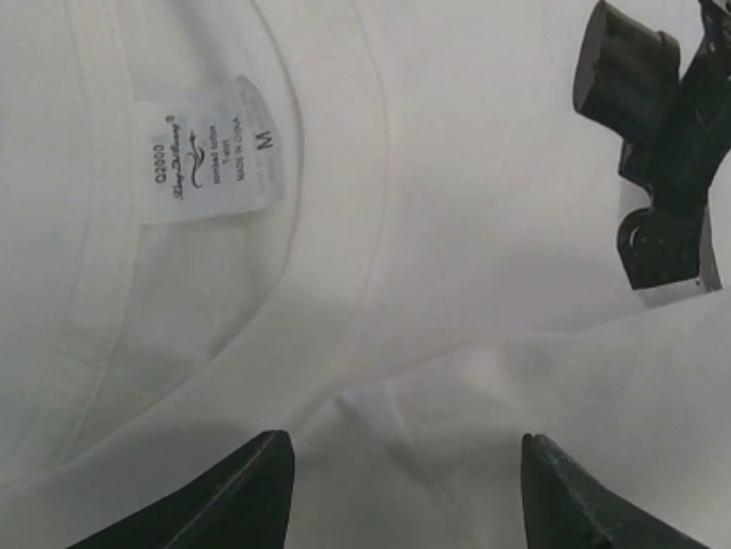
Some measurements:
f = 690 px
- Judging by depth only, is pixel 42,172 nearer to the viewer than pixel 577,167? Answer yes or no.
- yes
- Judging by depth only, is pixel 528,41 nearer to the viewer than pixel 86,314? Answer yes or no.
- no
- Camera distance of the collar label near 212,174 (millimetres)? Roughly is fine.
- 159 millimeters
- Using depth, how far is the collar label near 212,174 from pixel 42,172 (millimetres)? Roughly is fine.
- 34 millimeters
